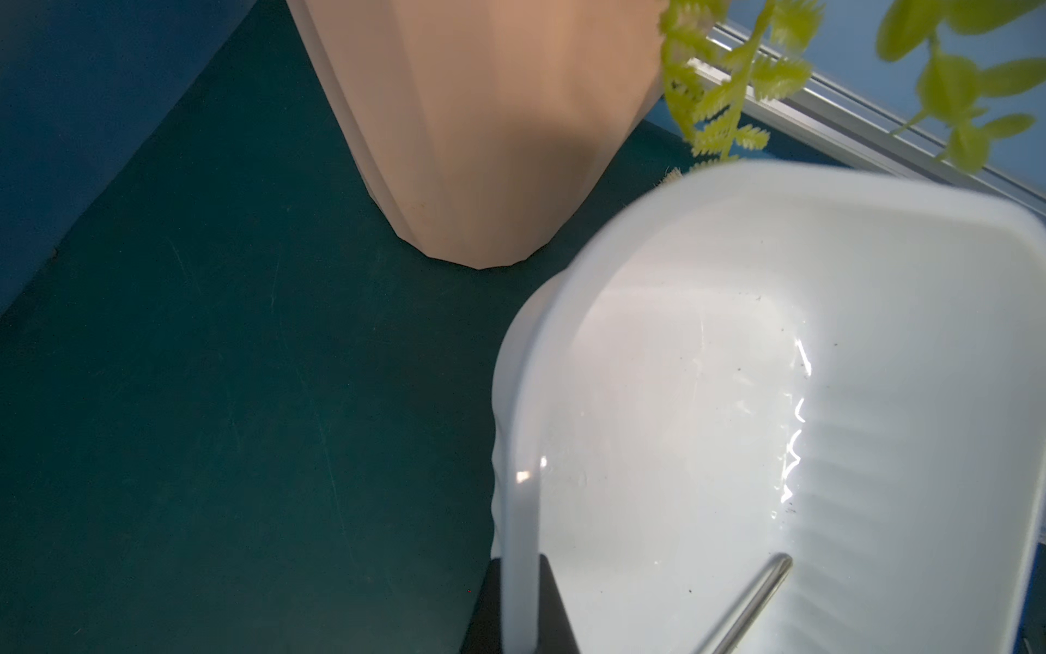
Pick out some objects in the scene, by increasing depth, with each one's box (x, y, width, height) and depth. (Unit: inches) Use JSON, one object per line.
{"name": "beige plant pot", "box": [288, 0, 376, 268], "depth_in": 5.5}
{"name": "metal rod", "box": [712, 553, 81, 101], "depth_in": 6.3}
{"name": "metal rod", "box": [694, 23, 352, 198], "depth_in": 11.2}

